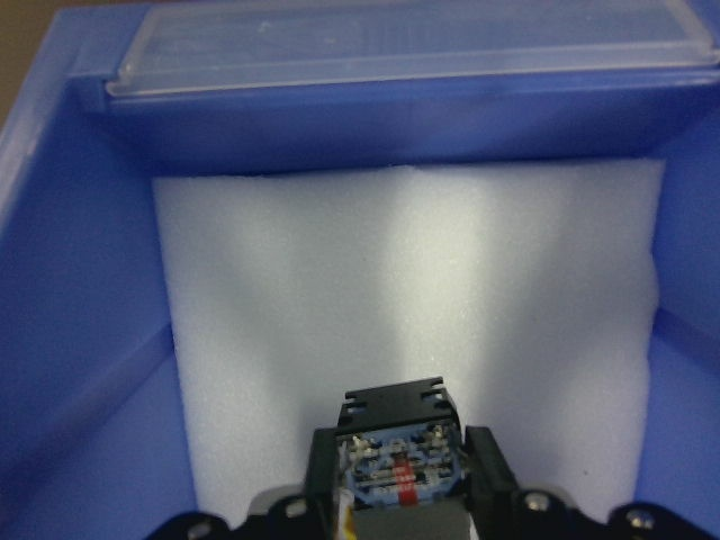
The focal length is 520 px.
Input: Give me the depth of the spot at (676, 473).
Output: 6.9 inches
Input: Give me the depth of the spot at (471, 78).
Output: 5.2 inches
Input: Give me the depth of the spot at (5, 227).
Output: 4.4 inches
